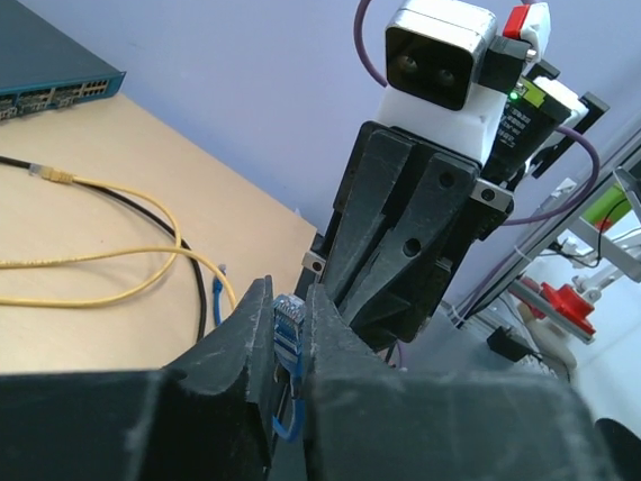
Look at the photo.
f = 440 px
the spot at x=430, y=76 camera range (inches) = 8
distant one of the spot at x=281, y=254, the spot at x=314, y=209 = spot at x=314, y=209
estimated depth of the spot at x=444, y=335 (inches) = 31
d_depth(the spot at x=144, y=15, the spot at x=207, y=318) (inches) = 10
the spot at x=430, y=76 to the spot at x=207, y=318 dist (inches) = 14
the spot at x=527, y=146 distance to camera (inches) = 10
